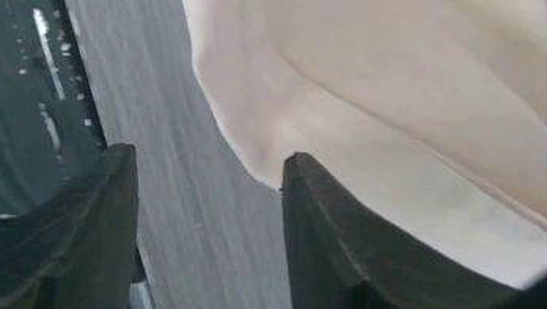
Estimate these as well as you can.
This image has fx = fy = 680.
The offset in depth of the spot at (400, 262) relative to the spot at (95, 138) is -201 mm.
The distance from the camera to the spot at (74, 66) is 271 mm.
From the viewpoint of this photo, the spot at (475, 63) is 230 mm away.
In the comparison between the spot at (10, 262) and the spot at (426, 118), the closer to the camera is the spot at (10, 262).
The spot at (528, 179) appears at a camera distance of 236 mm.
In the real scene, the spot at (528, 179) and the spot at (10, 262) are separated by 192 mm, point to point.
